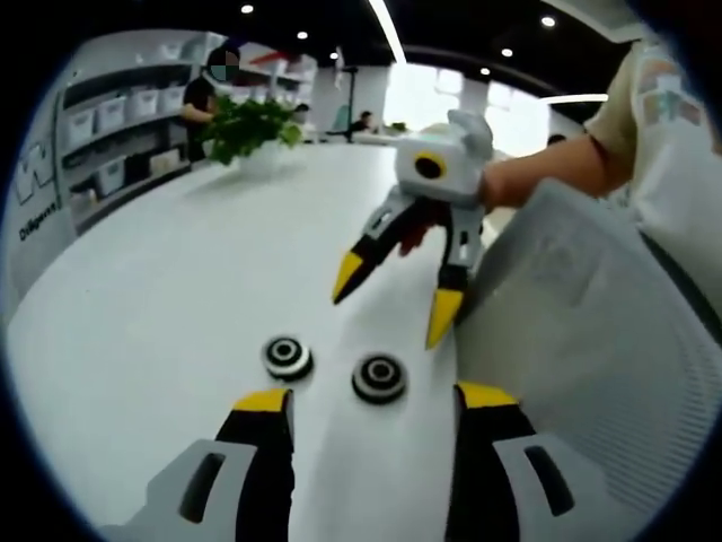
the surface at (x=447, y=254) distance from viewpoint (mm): 194
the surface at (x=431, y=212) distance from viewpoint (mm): 227
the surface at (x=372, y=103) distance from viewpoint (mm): 3722
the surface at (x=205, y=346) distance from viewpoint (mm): 192
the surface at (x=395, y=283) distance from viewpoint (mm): 299
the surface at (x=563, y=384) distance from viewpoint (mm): 132
